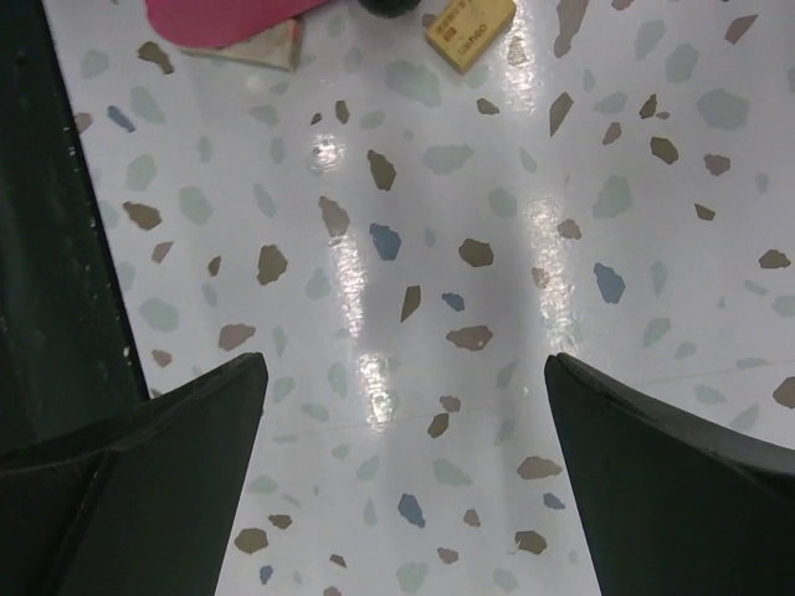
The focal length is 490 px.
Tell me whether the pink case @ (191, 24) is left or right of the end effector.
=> Easy: left.
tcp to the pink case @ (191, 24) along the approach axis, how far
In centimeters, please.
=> Around 12.0 cm to go.
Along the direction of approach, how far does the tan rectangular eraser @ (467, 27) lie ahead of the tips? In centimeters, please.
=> Close to 13.1 cm.
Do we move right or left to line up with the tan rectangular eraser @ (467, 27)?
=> That's right.
